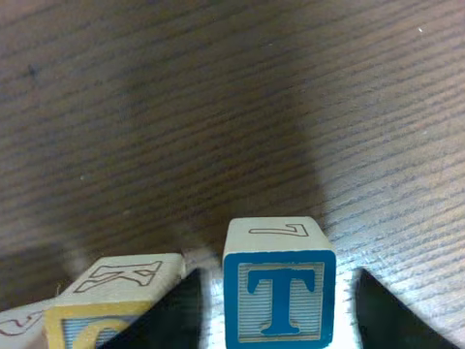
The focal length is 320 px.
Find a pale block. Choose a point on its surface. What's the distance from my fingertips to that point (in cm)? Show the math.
Where the fingertips would meet: pixel (273, 286), depth ~ 9.5 cm
Pale block: pixel (279, 260), depth ~ 8.0 cm
Forward = object depth - fingertip depth = 8.0 - 9.5 = -1.5 cm
Right of the fingertips ~ 0.2 cm
Down from the fingertips ~ -1.2 cm
Straight-line distance = sqrt(forward**2 + right**2 + down**2) = sqrt((-1.5)**2 + 0.2**2 + (-1.2)**2) = 1.9 cm
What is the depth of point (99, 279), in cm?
8.8
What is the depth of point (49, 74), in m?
0.098
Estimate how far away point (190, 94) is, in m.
0.102
